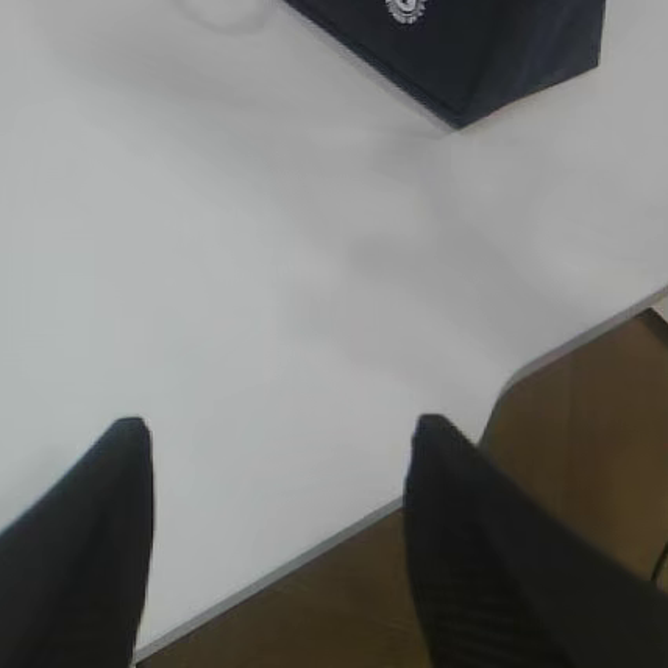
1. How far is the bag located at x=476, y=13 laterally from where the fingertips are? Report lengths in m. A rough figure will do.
right 0.11
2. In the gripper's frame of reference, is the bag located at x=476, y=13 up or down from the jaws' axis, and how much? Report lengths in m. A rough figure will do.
up 0.05
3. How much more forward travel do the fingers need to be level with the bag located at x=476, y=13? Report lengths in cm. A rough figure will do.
32
